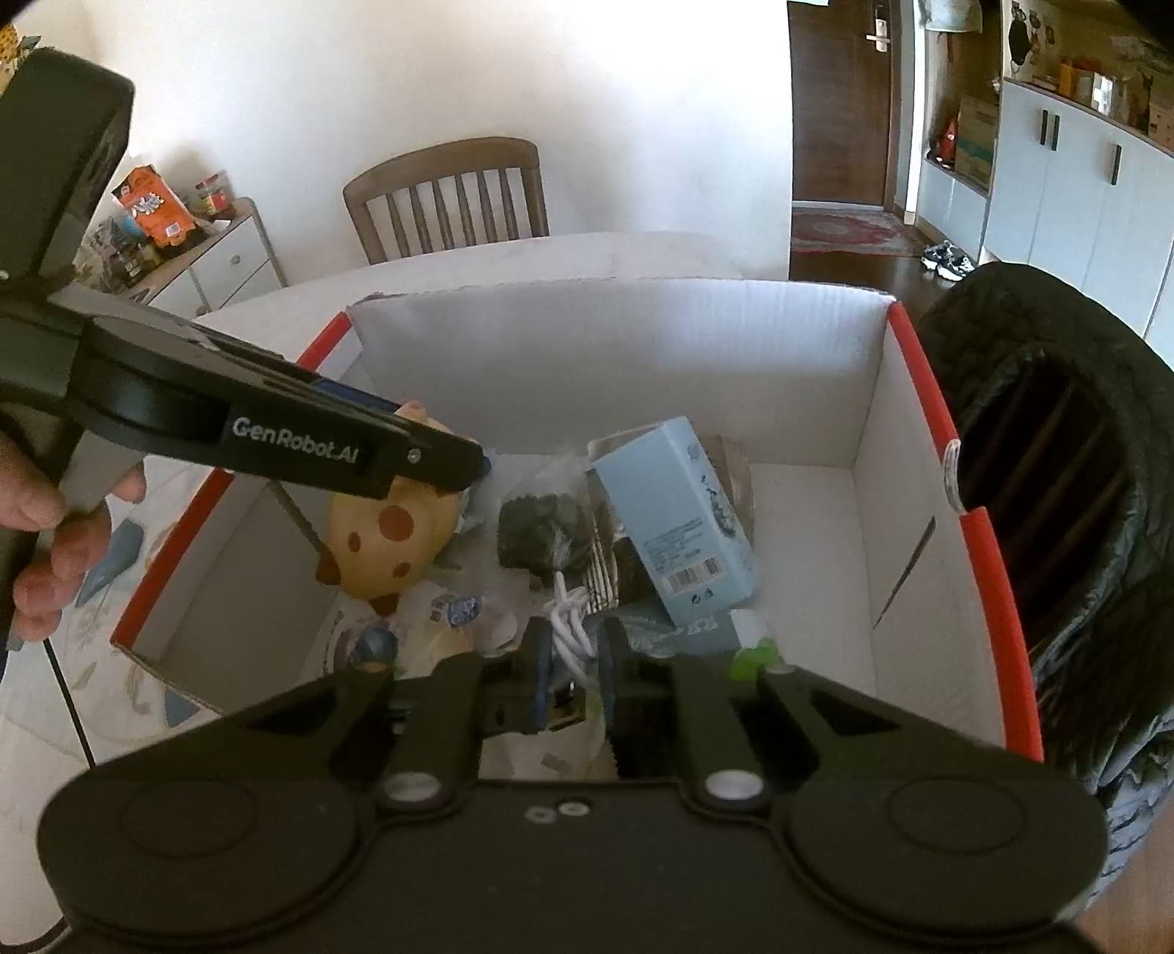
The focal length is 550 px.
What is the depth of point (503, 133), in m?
0.987
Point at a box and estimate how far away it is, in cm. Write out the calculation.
Location: (666, 494)
Edge pixels: (635, 547), (728, 499)
Apparent size = sqrt((728 - 635)**2 + (547 - 499)**2) = 105 px
Actual size ~ 3.8 cm
Distance from the camera = focal length * actual size / apparent size = 550 * 3.8 / 105 = 19.9 cm
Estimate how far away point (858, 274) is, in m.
1.932
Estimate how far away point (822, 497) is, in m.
0.270
